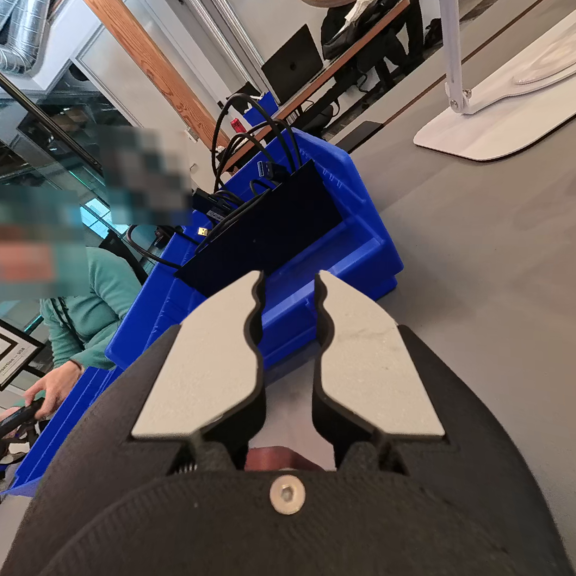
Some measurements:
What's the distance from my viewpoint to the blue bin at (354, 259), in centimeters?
Around 17.6 centimeters.
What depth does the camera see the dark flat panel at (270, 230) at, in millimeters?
Roughly 310 millimeters from the viewpoint.
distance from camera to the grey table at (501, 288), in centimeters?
Looks like 16.1 centimeters.
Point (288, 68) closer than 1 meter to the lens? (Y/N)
N.
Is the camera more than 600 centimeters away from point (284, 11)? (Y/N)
N.
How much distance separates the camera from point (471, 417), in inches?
It's 2.5 inches away.
